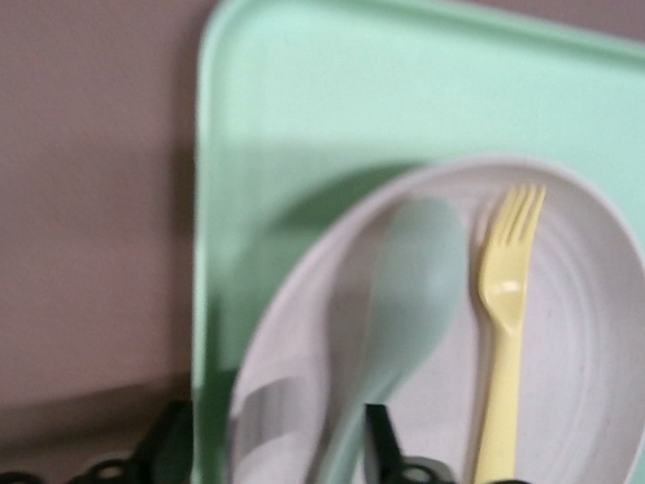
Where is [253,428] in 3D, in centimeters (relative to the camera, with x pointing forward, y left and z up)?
(16.3, 2.3, -6.2)

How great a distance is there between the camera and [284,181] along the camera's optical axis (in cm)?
17.3

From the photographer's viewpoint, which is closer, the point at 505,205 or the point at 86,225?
the point at 86,225

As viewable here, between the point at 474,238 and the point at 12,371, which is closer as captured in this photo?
the point at 12,371

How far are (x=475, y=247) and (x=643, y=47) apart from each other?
0.132 m

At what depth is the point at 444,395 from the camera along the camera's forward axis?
20.4 centimetres

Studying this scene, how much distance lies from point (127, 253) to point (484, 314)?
14.0cm

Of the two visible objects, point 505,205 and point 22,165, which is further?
point 505,205

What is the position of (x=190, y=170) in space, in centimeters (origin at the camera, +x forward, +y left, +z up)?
(16.1, 4.3, 2.3)

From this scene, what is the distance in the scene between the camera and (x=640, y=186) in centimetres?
25.1

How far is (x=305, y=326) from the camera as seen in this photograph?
16.8 centimetres

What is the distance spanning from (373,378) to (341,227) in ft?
0.189

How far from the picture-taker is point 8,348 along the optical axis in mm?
145

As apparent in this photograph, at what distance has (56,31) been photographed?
0.141 metres

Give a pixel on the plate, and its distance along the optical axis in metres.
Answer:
[589,369], 0.241 metres

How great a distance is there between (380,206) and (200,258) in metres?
0.064

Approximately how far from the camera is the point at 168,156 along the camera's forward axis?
0.517 feet

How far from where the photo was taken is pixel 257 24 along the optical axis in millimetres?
162
